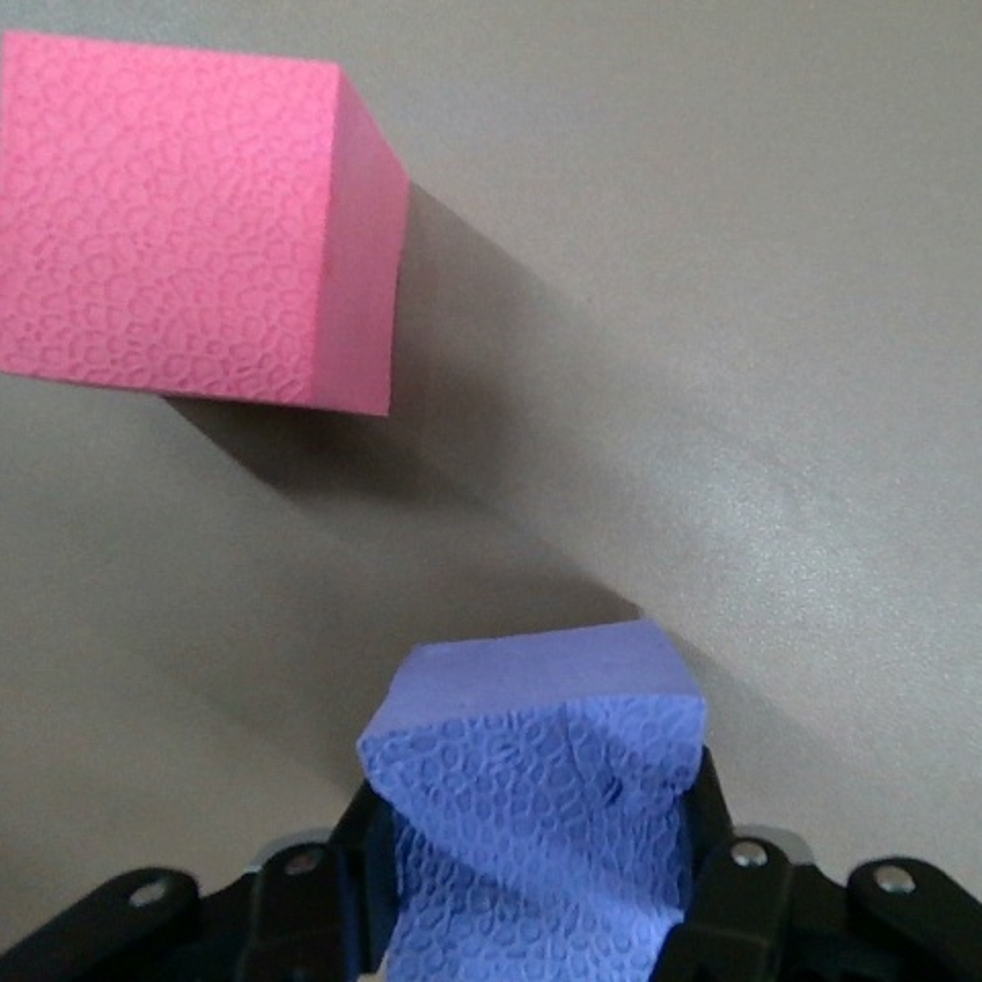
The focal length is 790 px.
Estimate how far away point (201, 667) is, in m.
0.20
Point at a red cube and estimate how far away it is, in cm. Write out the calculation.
Position in the image: (166, 228)
Edges: (178, 394), (212, 52)
Size in the image = √((212 − 178)² + (394 − 52)²) = 344 px
Actual size ≈ 6.0 cm
Distance from the camera = focal length × actual size ÷ size in the image = 790 × 6.0 ÷ 344 = 13.8 cm
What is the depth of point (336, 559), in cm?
19.9
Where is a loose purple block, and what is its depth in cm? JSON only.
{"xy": [532, 788], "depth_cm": 13.0}
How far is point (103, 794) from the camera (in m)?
0.20
